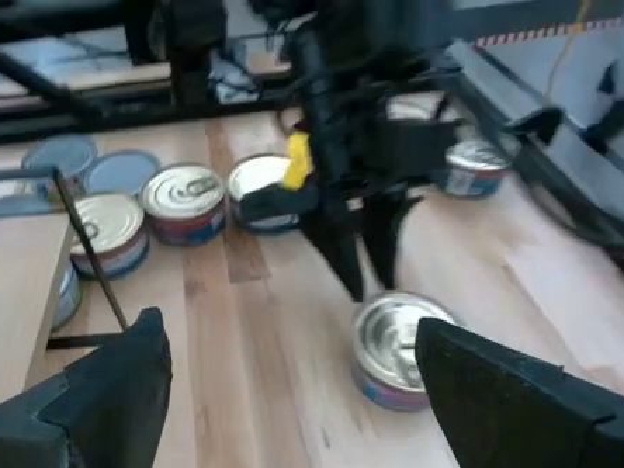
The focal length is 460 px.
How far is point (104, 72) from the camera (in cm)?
69.2
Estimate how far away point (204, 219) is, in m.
0.444
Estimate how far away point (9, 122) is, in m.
0.606
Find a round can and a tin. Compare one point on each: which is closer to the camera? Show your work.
Round can: pixel (388, 315), depth ≈ 34.7 cm
Tin: pixel (183, 196), depth ≈ 45.3 cm
Depths: 34.7 < 45.3
Answer: round can
